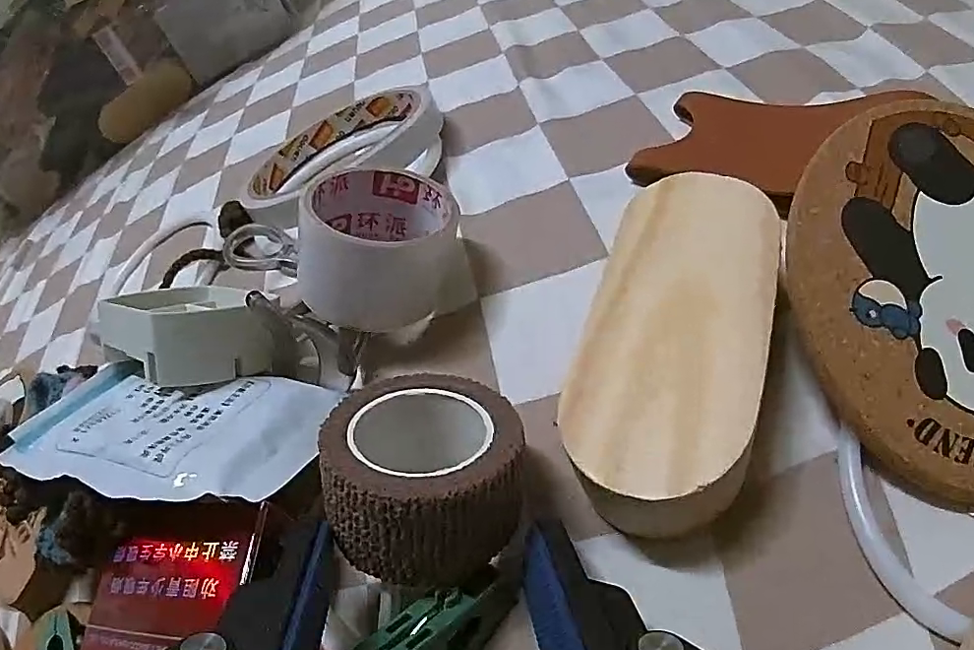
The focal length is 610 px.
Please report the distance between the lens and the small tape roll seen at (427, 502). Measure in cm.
Depth: 9.9 cm.
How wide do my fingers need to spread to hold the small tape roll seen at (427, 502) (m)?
Around 0.036 m, I'd say.
